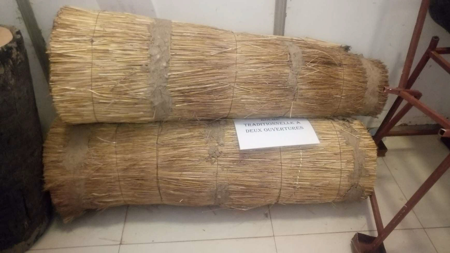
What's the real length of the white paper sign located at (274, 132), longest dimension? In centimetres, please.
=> 25.6 centimetres.
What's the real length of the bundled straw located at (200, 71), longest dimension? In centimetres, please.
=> 98.6 centimetres.
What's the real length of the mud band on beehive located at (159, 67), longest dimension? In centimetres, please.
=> 28.5 centimetres.
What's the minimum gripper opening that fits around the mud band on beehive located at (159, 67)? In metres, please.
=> 0.064 metres.
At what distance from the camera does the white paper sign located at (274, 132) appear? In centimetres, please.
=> 116.7 centimetres.
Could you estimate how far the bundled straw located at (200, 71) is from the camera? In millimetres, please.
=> 1039 millimetres.
